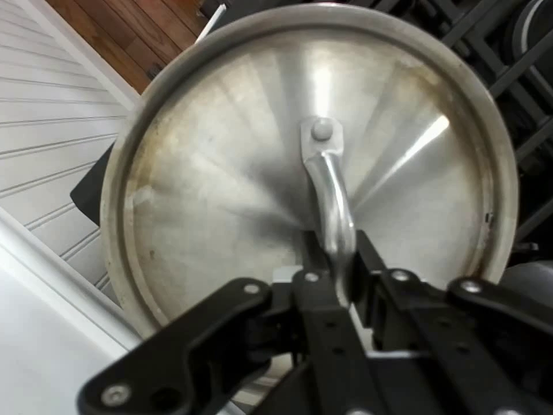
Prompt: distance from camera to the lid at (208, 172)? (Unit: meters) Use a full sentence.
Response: Along the camera's viewing axis, the lid at (208, 172) is 0.18 meters out.

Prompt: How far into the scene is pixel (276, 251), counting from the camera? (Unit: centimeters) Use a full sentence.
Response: Pixel (276, 251) appears at a camera distance of 18 centimeters.

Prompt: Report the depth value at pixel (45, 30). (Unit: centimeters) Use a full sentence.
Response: Pixel (45, 30) sits 102 centimeters from the camera.

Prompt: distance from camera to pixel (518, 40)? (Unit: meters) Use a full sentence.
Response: The range from the camera to pixel (518, 40) is 0.35 meters.

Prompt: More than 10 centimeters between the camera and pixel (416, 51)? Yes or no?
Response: yes

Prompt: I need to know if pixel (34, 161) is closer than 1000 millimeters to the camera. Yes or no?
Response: yes

